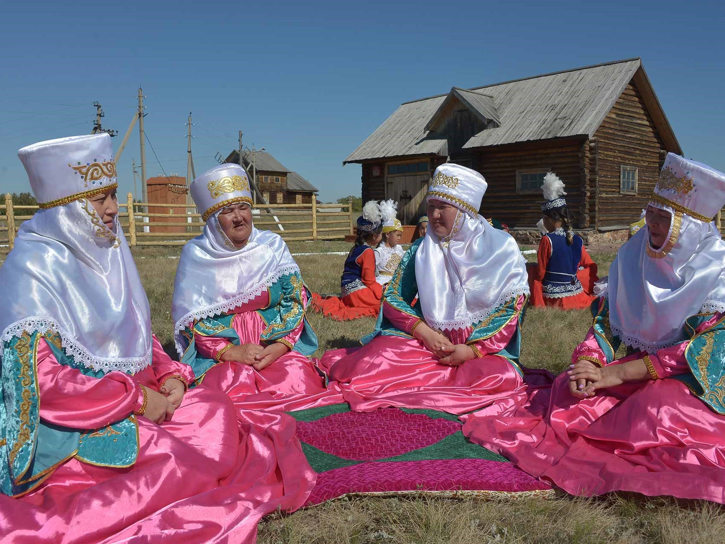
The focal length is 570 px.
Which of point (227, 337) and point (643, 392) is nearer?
point (643, 392)

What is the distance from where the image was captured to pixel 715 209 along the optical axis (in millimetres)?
3036

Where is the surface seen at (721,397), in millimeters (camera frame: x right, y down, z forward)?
(1902, 662, 2960)

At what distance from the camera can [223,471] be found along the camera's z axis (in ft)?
9.03

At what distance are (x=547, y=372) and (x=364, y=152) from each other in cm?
1838

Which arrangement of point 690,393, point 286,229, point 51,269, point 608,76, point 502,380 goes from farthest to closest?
point 286,229
point 608,76
point 502,380
point 690,393
point 51,269

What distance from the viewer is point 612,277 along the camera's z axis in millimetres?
3561

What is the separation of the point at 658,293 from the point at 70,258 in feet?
9.88

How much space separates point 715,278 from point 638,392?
29.1 inches

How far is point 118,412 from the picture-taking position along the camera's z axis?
2.44 m

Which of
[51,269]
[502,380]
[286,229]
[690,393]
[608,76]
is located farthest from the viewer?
[286,229]

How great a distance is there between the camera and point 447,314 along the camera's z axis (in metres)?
4.44

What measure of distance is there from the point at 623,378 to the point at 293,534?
2031 mm

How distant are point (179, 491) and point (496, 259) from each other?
2.85 meters

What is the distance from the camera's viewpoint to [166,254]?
1652 centimetres

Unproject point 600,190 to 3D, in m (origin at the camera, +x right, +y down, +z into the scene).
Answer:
(7.35, -2.52, 17.33)

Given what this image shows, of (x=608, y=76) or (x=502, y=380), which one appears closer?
(x=502, y=380)

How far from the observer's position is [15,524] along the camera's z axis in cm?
210

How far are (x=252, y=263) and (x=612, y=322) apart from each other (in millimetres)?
2594

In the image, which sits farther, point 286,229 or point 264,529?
point 286,229

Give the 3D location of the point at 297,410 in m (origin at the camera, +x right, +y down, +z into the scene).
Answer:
(-0.46, 0.99, 4.09)

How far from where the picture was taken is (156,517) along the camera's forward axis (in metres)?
2.33

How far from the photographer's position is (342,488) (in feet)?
9.31
